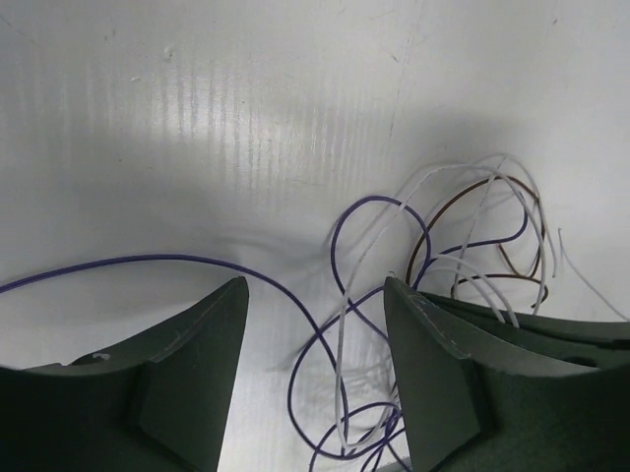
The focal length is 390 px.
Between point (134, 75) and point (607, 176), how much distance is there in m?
0.28

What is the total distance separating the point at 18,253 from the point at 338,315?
124mm

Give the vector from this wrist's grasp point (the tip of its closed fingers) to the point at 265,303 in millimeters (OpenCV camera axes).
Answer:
(-15, 7, 10)

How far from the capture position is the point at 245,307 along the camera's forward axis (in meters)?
0.14

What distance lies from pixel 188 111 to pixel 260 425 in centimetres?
14.0

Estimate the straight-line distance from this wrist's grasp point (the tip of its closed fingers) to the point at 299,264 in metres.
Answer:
0.01

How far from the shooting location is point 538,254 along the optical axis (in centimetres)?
23.6

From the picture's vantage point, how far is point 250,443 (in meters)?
0.18

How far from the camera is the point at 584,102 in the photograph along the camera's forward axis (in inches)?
8.39

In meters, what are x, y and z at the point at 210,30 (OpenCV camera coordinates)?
(-0.030, -0.067, 0.120)

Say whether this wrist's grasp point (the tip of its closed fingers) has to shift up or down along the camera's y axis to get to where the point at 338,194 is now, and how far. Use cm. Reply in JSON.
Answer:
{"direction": "up", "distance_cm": 3.8}

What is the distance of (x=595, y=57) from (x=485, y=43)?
0.09 metres

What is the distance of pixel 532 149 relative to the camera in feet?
0.67

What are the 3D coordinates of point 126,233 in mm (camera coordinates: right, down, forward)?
(-59, -4, 128)

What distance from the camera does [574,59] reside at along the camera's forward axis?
0.20 metres

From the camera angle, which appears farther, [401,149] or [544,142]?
[544,142]

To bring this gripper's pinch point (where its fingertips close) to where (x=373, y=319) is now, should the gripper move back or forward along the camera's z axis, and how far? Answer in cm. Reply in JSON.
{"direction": "forward", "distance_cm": 4.1}

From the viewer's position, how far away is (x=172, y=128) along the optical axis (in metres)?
0.12

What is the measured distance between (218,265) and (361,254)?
0.07m

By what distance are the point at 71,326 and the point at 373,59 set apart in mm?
146

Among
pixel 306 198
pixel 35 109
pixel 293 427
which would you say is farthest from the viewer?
pixel 293 427

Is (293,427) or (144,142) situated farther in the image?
(293,427)

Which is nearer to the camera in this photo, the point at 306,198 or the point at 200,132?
the point at 200,132

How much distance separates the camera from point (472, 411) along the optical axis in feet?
0.20

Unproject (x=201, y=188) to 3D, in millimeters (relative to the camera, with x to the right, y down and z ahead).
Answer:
(-36, -19, 134)

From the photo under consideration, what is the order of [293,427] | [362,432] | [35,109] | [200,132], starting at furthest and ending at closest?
[362,432]
[293,427]
[200,132]
[35,109]

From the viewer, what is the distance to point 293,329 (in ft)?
0.56
